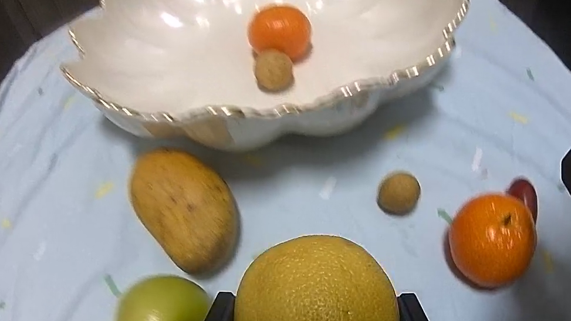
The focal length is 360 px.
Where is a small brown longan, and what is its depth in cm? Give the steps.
Position in the image: (273, 69)
Edges: (253, 71), (293, 71)
Span in the image = 293 - 253 = 40 px
Physical span ~ 2.6 cm
Depth = focal length * physical span / span in the image = 360 * 2.6 / 40 = 23.4 cm
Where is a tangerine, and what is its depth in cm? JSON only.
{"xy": [280, 29], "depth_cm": 22.2}
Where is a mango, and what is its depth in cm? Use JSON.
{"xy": [183, 210], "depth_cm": 16.6}
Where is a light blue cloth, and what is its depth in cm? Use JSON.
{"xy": [438, 139], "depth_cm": 21.5}
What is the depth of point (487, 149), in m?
0.210
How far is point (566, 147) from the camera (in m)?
0.207
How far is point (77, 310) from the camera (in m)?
0.165
